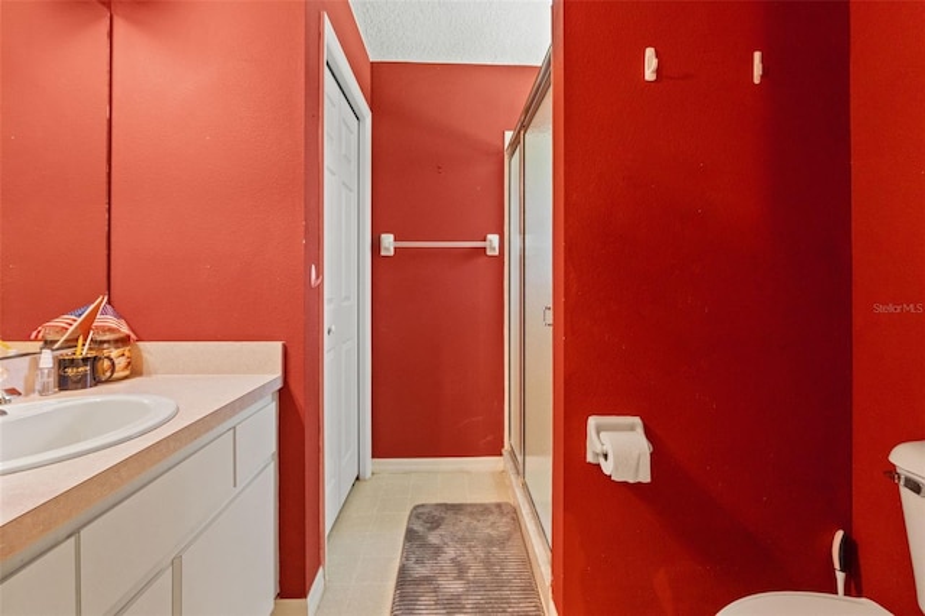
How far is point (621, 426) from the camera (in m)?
1.16
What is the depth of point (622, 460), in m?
1.06
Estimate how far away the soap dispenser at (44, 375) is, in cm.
109.0
